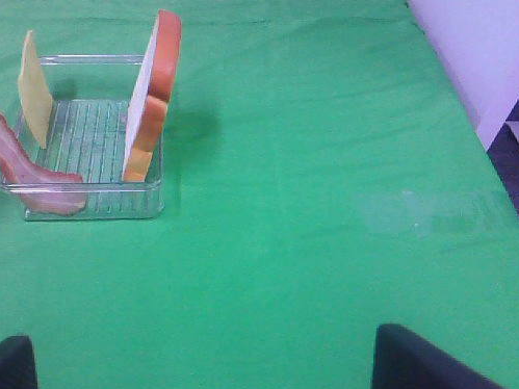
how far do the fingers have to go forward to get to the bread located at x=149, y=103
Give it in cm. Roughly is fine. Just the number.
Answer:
33
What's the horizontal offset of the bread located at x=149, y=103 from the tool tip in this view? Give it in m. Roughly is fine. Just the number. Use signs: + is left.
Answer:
0.03
